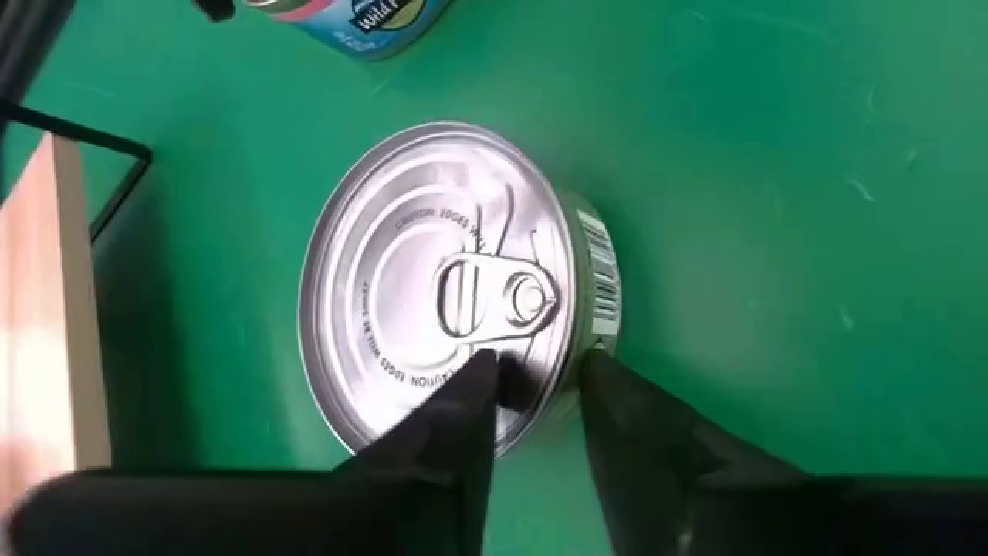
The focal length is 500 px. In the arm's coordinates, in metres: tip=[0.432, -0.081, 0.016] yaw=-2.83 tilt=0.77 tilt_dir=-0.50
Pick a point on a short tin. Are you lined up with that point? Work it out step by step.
Short tin: pixel (450, 294)
Where the gripper would land, going straight down: (544, 369)
Gap right in the image ≈ -0.019 m
Gap up in the image ≈ 0.017 m
Image right, in the arm's axes = (cos(yaw), sin(yaw)) = (cos(-2.83), sin(-2.83)) = (-0.952, -0.307)
Image up, in the arm's axes = (-sin(yaw), cos(yaw)) = (0.307, -0.952)
Move = gap right × image right + gap up × image up = -0.019 × (-0.952, -0.307) + 0.017 × (0.307, -0.952) = (0.023, -0.010) m
New position = tip + move = (0.432, -0.081) + (0.023, -0.010) = (0.455, -0.091) m
Length of the move = √(0.023² + (-0.010)²) = 0.025 m
Lined up (within 0.02 m)? 0.025 ≥ 0.02, so no
